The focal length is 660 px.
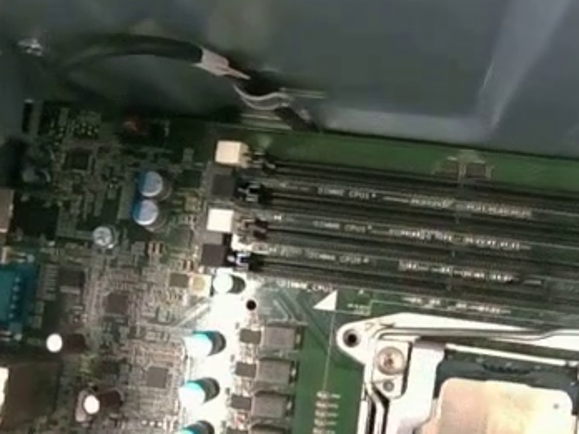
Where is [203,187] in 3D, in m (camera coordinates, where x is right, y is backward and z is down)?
(-0.026, -0.214, -0.009)

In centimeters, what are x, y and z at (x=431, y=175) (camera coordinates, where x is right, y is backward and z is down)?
(4.4, -20.1, -1.3)

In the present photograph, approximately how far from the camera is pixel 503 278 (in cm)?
19.4

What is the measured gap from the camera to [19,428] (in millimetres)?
204

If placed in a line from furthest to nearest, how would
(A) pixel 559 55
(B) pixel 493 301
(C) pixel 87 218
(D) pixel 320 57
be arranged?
(C) pixel 87 218 > (B) pixel 493 301 > (D) pixel 320 57 > (A) pixel 559 55

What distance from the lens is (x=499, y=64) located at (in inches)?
5.63

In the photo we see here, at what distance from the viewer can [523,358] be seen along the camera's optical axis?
0.608ft

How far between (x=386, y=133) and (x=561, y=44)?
0.278ft

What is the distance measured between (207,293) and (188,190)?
0.034 m

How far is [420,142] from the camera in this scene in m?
0.204

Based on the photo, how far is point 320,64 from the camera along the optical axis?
0.543 ft

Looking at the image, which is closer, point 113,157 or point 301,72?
point 301,72

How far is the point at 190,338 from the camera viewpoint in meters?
0.200

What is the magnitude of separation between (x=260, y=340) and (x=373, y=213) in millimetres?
52

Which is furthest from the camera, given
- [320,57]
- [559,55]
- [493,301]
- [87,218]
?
[87,218]

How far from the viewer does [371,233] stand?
20.1 cm

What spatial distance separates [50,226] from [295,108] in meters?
0.086

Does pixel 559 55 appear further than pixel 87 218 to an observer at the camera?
No

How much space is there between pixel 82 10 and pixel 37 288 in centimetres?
10.1

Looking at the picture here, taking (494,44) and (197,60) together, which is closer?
(494,44)

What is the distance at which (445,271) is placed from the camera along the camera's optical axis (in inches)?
7.76

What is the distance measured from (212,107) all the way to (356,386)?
0.095 m

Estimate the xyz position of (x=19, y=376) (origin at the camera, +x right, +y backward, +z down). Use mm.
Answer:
(-75, -191, 45)
